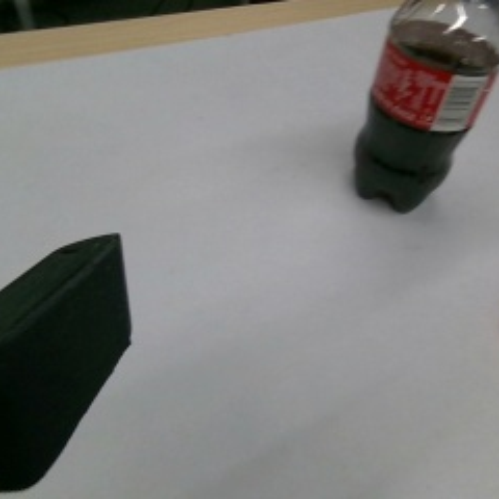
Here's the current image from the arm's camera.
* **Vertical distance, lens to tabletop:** 0.19 metres
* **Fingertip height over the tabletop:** 0.11 metres
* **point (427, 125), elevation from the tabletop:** 0.07 metres
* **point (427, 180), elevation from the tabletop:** 0.03 metres
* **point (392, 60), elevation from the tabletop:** 0.09 metres
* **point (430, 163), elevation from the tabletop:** 0.04 metres
